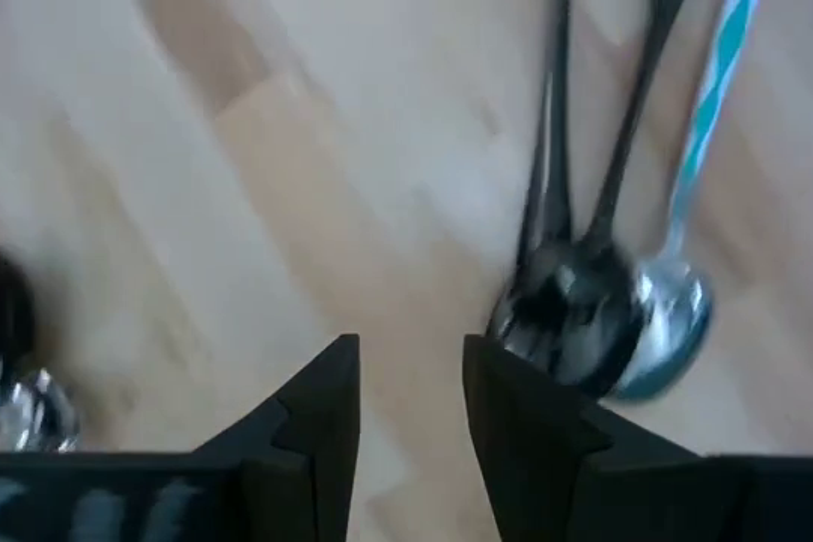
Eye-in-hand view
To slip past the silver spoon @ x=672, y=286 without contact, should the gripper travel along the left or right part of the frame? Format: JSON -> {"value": "left"}
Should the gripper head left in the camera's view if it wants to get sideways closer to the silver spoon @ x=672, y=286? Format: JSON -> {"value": "no"}
